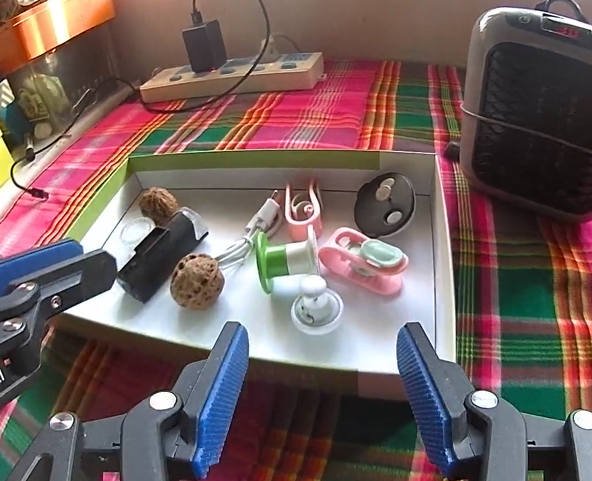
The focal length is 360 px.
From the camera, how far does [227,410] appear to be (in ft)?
0.287

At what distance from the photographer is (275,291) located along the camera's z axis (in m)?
0.202

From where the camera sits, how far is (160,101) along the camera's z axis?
1.498 ft

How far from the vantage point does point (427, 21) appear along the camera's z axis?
393 millimetres

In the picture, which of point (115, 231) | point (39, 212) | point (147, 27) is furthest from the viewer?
point (147, 27)

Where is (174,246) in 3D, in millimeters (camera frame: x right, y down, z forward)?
(-75, 4, 213)

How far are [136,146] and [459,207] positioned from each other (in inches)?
13.15

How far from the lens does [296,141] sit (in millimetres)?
305

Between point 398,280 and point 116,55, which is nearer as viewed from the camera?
point 398,280

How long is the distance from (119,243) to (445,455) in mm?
255

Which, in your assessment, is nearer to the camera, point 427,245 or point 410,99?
point 427,245

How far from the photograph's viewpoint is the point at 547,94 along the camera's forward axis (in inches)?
6.06

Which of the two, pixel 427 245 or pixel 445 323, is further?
pixel 427 245

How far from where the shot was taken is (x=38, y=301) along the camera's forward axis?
4.07 inches

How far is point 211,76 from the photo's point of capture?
1.380 feet

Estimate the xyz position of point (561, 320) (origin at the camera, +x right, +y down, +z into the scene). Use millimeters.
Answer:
(146, 45, 156)

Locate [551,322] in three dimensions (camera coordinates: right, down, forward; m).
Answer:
(0.139, 0.045, 0.157)

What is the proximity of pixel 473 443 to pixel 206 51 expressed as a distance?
1.594ft

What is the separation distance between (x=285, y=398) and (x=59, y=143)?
0.517 metres

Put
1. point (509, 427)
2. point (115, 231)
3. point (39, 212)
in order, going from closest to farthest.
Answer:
point (509, 427) < point (115, 231) < point (39, 212)

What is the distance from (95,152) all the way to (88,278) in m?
0.315

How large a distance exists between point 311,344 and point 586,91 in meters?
0.207

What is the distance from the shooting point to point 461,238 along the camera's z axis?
209 millimetres
